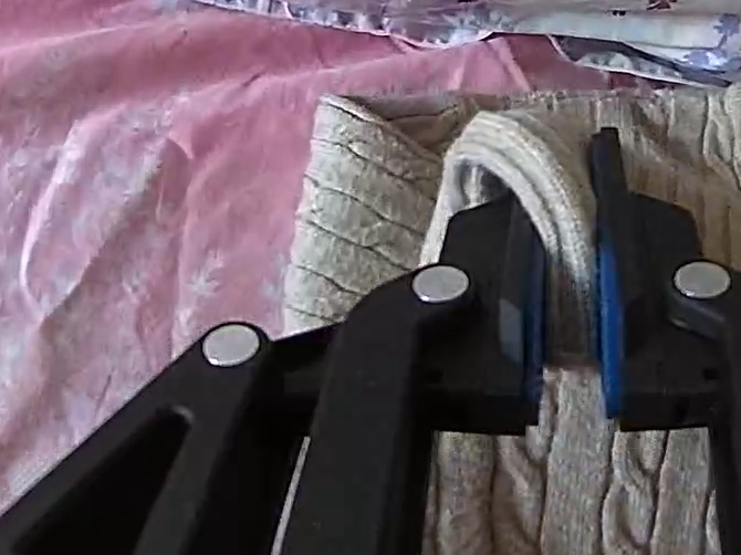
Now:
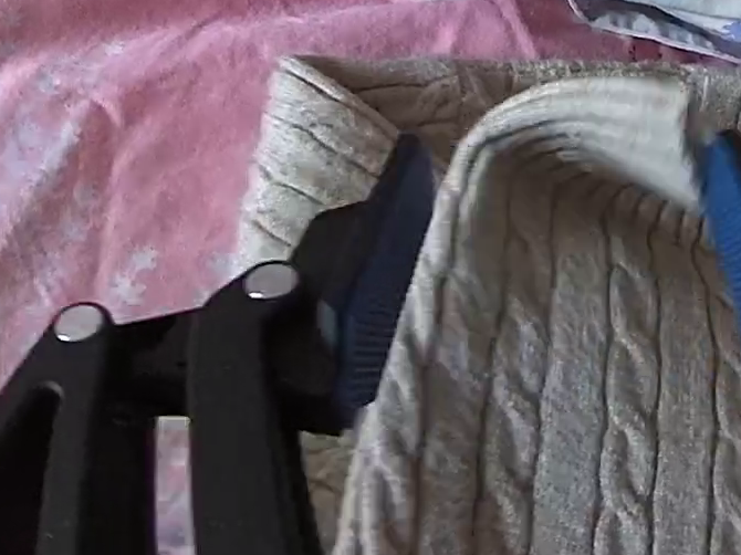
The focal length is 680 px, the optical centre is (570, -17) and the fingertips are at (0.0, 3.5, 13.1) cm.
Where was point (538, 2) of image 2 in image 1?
[528, 46]
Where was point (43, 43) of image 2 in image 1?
[123, 95]
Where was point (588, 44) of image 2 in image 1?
[572, 78]
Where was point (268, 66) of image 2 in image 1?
[312, 105]
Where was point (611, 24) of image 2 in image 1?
[591, 62]
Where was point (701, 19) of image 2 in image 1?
[664, 50]
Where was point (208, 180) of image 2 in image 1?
[269, 195]
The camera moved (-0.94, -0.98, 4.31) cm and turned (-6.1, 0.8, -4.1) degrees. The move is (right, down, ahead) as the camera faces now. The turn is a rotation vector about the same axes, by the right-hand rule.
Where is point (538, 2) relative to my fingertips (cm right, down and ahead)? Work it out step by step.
In image 1: (528, 46)
Lens distortion: small
Without the rotation = (528, 46) rotated by (6.1, -0.8, 4.1) degrees = (517, -30)
Parallax in y = -30 - 2 = -32 px
Pixels from centre = -30 - (-17) = -13 px
Depth = (focal length * move down - pixels from centre * move ahead) / parallax = (680 * (-0.98) - (-13) * 4.31) / (-32) = (-666.4 - (-56.03)) / (-32) = -610.37 / (-32) = 19.1 cm
Right of the camera = (x - centre x) * depth / focal length = (538 - 570) * 19.1 / 680 = -0.9 cm
Down from the camera = (y - centre y) * depth / focal length = (2 - (-17)) * 19.1 / 680 = 0.5 cm
Offset = (right, down, depth) - fingertips = (-0.9, 0.5, 19.1) - (0.0, 3.5, 13.1) = (-0.9, -3.0, 6.0) cm
If I closed now, would that point be between the fingertips? no
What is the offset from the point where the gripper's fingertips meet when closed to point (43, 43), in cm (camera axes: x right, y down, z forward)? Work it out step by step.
In image 1: (123, 95)
Lens distortion: too large to triangulate
Depth ~ 13.9 cm
Right of the camera ~ -13.9 cm
Down from the camera ~ 1.6 cm
Offset = (right, down, depth) - fingertips = (-13.9, 1.6, 13.9) - (0.0, 3.5, 13.1) = (-13.9, -1.9, 0.8) cm
If I closed now, would that point be between the fingertips? no
